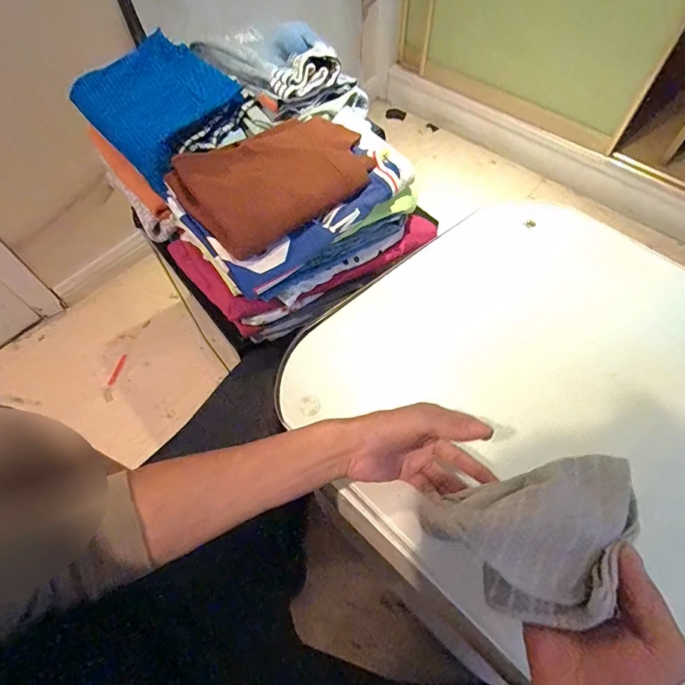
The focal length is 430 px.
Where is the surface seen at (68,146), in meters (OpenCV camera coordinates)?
(-0.606, -0.432, 0.946)

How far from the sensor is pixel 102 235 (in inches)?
47.51

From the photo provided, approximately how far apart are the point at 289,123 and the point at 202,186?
0.591 feet

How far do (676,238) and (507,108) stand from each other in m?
0.728

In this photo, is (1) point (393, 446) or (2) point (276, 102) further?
(2) point (276, 102)

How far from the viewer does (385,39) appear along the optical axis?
162.0 cm

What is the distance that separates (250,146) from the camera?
557 mm

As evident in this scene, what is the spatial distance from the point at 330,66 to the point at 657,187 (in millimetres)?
1314

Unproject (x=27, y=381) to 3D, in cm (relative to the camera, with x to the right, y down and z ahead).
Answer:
(-88.9, 10.9, 120.8)

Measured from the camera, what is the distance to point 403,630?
83.9cm

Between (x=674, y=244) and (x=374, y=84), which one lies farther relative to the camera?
(x=374, y=84)

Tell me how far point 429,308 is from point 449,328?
40mm

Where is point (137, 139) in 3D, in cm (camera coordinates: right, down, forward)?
(-35.1, -34.7, 73.3)

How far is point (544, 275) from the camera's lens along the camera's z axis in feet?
2.090

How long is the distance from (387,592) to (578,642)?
2.153ft

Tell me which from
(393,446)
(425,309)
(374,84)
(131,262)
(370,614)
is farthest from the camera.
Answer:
(374,84)

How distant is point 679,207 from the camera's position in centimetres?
139.7

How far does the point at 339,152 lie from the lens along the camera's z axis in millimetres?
558

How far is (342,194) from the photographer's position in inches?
20.91

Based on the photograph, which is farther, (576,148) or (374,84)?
(374,84)

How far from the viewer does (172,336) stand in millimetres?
1247

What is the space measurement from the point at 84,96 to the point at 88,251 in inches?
27.54

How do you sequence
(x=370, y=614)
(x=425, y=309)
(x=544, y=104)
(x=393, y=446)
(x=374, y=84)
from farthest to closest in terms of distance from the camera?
(x=374, y=84), (x=544, y=104), (x=370, y=614), (x=425, y=309), (x=393, y=446)
